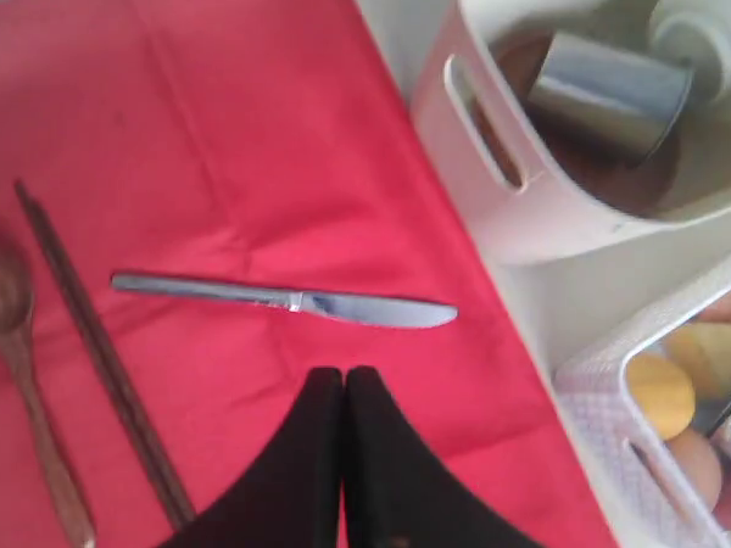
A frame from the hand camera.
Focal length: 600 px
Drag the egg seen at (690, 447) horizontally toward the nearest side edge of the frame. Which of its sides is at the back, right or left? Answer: left
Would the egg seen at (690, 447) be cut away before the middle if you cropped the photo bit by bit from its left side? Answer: no
